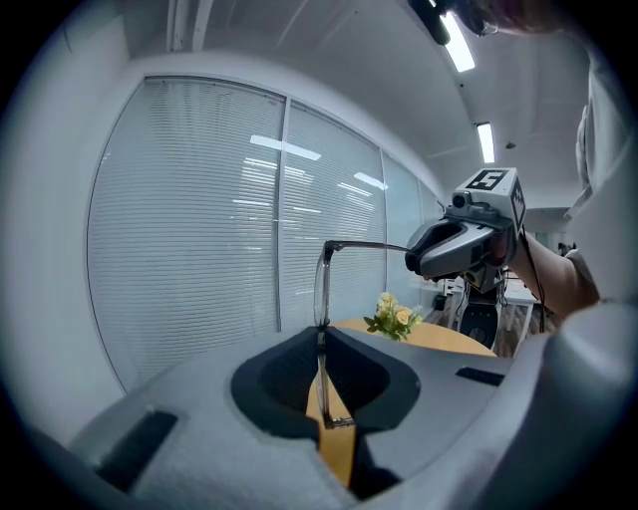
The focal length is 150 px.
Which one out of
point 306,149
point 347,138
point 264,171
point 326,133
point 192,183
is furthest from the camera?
point 347,138

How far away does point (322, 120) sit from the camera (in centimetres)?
97.9

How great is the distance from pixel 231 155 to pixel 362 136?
1215 mm

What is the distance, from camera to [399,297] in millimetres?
1591

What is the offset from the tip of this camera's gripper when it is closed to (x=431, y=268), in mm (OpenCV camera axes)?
(107, -38, 24)

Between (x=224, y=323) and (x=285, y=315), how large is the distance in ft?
1.15

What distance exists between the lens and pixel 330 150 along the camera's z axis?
102.4 cm

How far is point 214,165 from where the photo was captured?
0.62 meters

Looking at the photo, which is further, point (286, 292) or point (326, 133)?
point (326, 133)

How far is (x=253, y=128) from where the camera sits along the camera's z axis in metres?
0.71

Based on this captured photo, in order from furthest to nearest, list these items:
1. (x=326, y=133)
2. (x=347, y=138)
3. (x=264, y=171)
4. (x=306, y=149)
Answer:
(x=347, y=138)
(x=326, y=133)
(x=306, y=149)
(x=264, y=171)

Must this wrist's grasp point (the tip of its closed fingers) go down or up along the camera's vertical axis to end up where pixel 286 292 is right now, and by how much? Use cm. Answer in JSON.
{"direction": "down", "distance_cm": 17.8}

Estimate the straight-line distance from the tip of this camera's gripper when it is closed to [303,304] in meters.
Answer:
0.87

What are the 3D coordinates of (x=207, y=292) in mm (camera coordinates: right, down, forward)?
(-554, 192, 635)

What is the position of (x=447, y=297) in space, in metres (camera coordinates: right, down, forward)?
(2.978, 1.019, 2.814)

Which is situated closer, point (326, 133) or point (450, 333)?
point (450, 333)

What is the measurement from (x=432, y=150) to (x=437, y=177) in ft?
2.76

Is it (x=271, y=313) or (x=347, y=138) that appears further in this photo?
(x=347, y=138)

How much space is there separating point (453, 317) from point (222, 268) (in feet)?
7.20

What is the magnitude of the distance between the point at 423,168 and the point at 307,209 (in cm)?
253.9

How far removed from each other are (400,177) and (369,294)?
1463 mm

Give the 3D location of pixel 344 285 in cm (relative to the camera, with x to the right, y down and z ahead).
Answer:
(18.9, 23.9, 111.1)

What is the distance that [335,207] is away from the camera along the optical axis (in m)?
1.05

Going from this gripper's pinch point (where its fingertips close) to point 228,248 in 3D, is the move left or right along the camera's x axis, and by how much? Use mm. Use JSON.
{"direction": "left", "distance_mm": 467}

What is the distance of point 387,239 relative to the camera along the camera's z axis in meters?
1.42

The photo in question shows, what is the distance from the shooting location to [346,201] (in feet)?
3.64

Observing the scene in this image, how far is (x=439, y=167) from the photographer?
8.157ft
